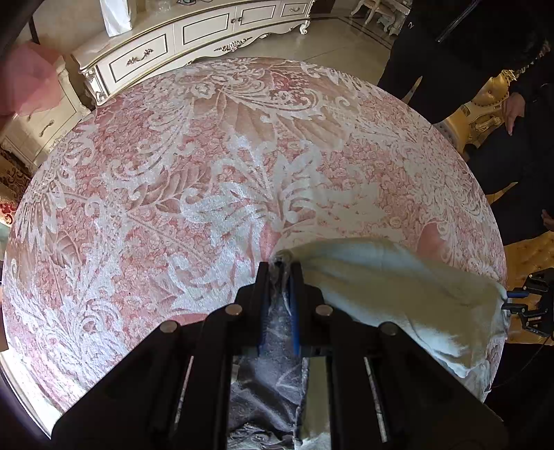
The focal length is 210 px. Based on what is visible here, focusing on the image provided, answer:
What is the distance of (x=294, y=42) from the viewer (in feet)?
4.644

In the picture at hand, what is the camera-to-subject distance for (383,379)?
0.162ft

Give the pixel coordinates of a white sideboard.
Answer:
(194, 31)

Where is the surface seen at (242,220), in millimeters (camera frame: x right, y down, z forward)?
(-24, 3, 136)

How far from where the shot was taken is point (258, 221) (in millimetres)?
139

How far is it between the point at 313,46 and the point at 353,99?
74.76 inches

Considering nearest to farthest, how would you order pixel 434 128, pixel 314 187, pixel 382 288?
pixel 382 288
pixel 314 187
pixel 434 128

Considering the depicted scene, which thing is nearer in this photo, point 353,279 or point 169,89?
point 353,279

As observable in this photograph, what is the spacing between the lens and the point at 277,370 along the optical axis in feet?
0.336

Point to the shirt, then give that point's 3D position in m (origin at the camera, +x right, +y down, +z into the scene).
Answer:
(398, 287), at (0.088, 0.053, 0.133)

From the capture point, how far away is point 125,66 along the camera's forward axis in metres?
0.628

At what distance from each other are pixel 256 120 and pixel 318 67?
0.423 ft

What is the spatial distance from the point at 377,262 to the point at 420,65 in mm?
812

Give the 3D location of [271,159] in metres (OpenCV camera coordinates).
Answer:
(-0.006, -0.042, 0.155)

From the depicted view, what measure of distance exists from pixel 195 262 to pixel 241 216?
0.042 meters

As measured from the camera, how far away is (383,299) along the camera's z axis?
0.127 metres

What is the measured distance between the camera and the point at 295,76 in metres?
0.194

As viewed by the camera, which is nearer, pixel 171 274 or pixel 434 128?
pixel 171 274

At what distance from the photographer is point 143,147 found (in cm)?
13.6
